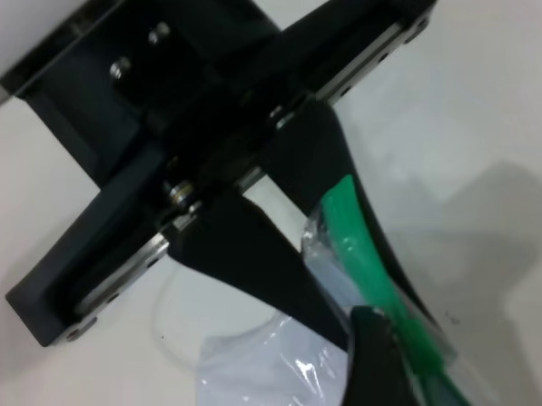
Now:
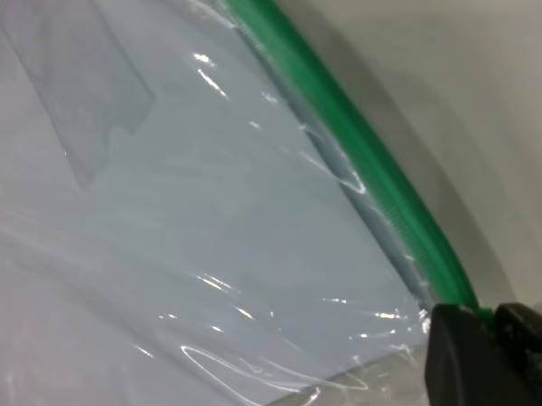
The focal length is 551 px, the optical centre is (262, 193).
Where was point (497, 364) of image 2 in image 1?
on the gripper
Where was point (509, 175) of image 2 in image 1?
out of view
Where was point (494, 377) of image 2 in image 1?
on the gripper
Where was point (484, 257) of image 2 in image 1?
out of view
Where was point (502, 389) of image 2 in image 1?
on the gripper
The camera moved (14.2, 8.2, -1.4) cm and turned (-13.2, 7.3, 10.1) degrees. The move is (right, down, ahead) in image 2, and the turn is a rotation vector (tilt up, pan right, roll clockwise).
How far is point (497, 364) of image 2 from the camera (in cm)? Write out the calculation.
Same point in image 1: it moves with the camera, so can't triangulate
Depth ≈ 9.8 cm
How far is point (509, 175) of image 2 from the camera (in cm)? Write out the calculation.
Same point in image 1: out of view, so can't triangulate
Depth ≈ 15.2 cm
